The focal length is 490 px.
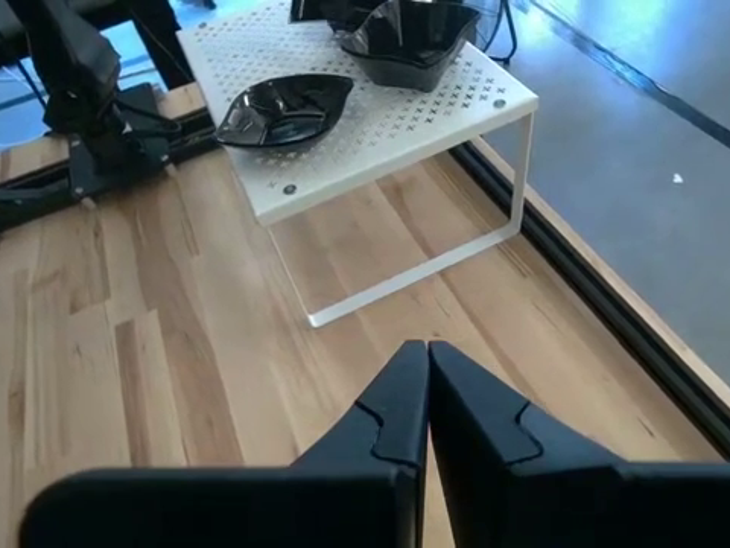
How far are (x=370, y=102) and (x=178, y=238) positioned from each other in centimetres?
28.7

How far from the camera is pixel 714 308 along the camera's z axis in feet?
4.310

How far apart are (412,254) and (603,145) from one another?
61.45 inches

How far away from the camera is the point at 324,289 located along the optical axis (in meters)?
0.487

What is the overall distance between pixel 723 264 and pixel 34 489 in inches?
65.15

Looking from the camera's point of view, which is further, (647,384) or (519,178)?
(519,178)

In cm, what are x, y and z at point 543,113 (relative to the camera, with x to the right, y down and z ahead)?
(70.5, -63.2, 190.6)

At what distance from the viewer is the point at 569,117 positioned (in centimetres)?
186.5

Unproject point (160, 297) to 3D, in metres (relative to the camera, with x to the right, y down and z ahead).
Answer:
(-0.210, 0.024, 0.515)

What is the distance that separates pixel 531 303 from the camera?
1.443ft

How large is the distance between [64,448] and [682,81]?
2303 mm

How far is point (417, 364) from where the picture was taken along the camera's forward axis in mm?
90

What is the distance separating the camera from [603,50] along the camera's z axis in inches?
82.30

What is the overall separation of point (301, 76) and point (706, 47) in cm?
233.1

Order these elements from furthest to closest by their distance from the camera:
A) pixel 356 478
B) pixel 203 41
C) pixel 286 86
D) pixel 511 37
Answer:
pixel 511 37 > pixel 203 41 > pixel 286 86 > pixel 356 478

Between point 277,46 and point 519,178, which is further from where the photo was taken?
point 277,46

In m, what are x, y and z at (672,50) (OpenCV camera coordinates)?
(1.304, -0.944, 2.014)

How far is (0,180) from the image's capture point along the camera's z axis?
0.676 metres

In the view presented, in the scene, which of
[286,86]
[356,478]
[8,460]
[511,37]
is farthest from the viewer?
[511,37]

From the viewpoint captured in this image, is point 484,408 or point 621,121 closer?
point 484,408

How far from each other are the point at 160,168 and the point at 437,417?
617mm

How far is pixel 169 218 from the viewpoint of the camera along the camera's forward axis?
58.7cm

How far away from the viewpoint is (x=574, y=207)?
1.602m
